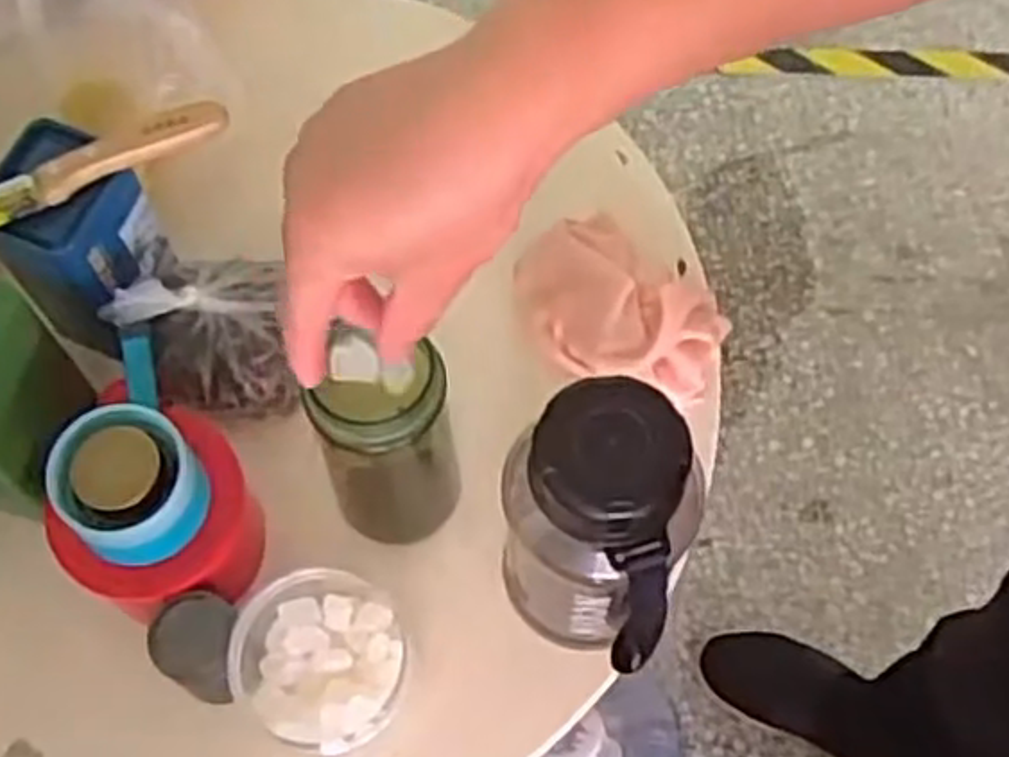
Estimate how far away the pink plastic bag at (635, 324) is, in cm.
67.5
